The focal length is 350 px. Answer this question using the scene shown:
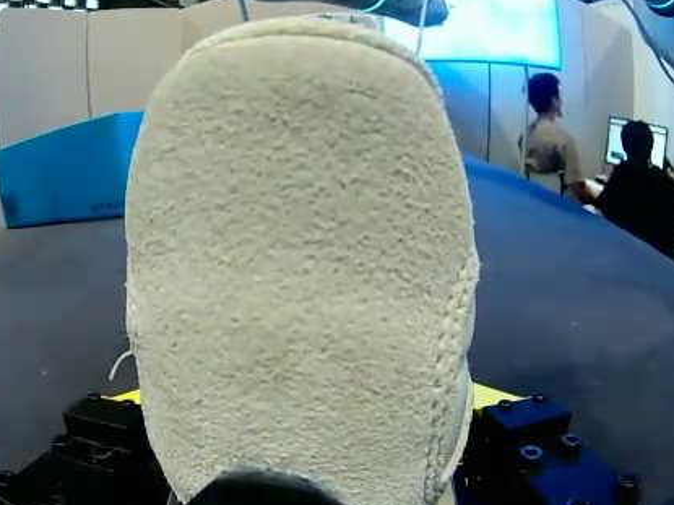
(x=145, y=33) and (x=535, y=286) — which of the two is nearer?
(x=535, y=286)

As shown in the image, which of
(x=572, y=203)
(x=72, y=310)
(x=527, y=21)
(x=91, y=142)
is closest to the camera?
(x=72, y=310)

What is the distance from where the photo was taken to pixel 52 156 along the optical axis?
0.348m

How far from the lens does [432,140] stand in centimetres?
5.0

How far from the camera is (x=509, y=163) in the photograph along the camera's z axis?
1.953 m

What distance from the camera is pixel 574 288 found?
0.214 meters

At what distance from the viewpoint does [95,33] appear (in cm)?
164.8

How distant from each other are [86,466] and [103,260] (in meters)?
0.285

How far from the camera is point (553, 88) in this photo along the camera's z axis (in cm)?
156.8

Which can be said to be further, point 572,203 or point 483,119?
point 483,119

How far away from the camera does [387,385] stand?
5.0 cm

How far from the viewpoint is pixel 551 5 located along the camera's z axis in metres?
1.184

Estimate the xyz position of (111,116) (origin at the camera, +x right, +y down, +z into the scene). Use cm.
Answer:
(-28.1, -17.2, 33.8)

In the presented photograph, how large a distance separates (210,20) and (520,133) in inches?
95.22

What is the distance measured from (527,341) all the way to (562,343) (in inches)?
0.93

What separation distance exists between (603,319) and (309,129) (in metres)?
0.232

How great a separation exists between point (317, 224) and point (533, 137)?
2125mm

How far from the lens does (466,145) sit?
2.090 m

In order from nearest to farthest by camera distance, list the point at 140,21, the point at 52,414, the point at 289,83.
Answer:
the point at 289,83
the point at 52,414
the point at 140,21

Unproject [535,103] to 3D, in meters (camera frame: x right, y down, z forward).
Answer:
(1.181, -0.872, 1.647)

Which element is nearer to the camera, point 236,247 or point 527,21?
point 236,247

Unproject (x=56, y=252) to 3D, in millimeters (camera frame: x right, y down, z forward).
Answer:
(-313, 1, 290)

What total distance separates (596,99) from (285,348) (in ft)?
9.270
